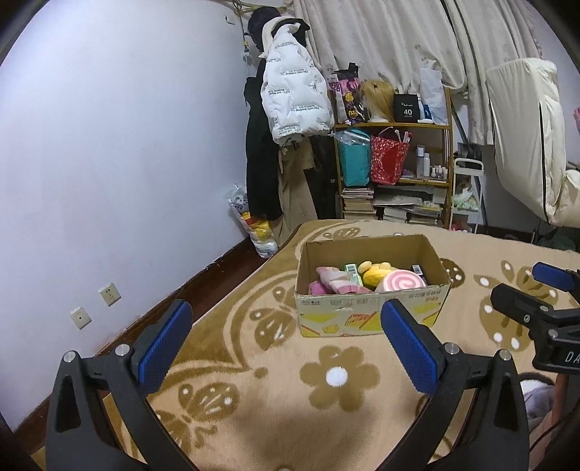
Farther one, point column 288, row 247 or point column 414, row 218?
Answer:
point column 414, row 218
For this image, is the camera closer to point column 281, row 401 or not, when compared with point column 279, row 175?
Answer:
yes
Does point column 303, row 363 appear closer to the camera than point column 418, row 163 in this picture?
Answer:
yes
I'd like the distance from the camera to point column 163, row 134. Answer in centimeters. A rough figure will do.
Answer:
~91 cm
